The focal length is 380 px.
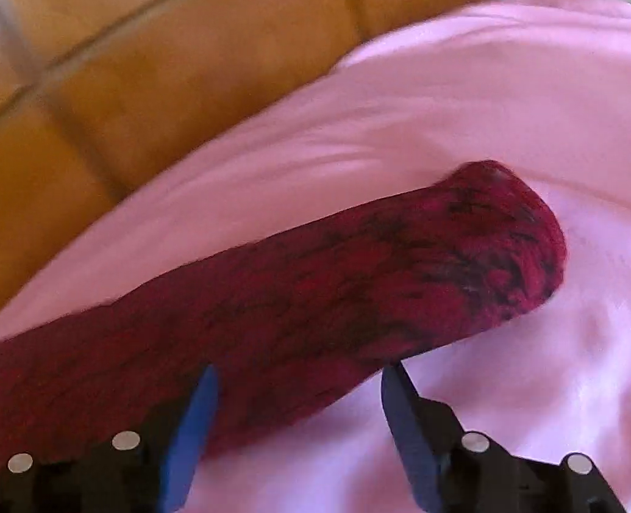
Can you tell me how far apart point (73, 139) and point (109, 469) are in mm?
442

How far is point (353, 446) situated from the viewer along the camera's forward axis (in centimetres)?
14.8

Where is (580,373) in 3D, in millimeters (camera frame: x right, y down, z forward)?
(121, 51, 136)

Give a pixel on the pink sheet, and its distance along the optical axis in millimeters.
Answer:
(570, 175), 202 millimeters

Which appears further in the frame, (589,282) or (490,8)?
(490,8)

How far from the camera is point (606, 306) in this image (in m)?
0.148

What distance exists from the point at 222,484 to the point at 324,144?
0.265 metres

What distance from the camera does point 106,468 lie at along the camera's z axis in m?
0.062

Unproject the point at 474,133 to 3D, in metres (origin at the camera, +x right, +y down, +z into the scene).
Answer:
(0.118, -0.092, 0.255)

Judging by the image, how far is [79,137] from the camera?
0.379 meters

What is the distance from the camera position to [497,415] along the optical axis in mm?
139

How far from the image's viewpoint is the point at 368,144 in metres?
0.291

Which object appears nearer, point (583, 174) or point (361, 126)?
point (583, 174)

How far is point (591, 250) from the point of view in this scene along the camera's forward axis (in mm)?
168

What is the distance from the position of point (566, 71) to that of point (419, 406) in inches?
13.74

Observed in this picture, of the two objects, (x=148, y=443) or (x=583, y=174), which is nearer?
(x=148, y=443)

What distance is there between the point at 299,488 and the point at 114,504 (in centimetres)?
10.5

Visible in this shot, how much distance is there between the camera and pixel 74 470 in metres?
0.065
